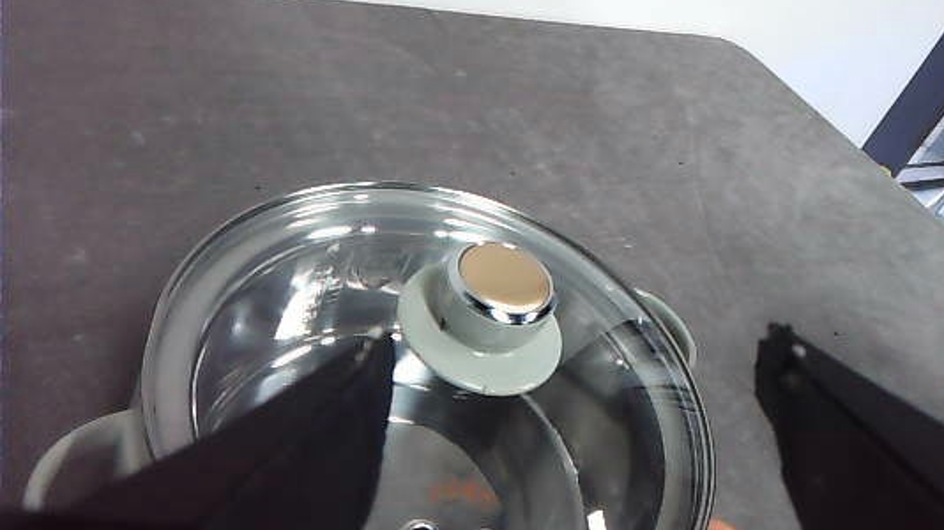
1. How much more must the gripper move forward for its fingers to be level with the lid? Answer in meters.
0.210
2. Which horizontal and vertical shift centers the end effector on the lid? Answer in meters. Positive means right and down.
[-0.015, 0.200]
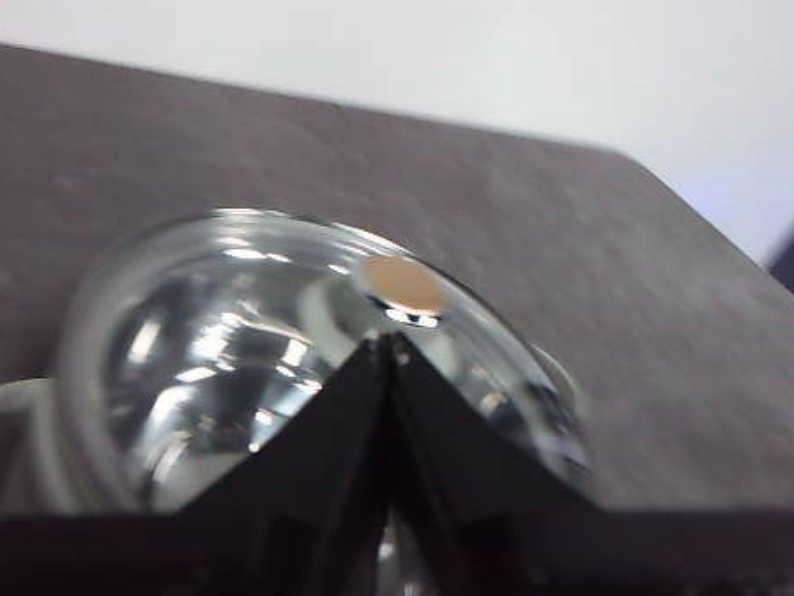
3. How much more must the gripper move forward for its fingers to be level with the lid? Answer in meters.
0.238
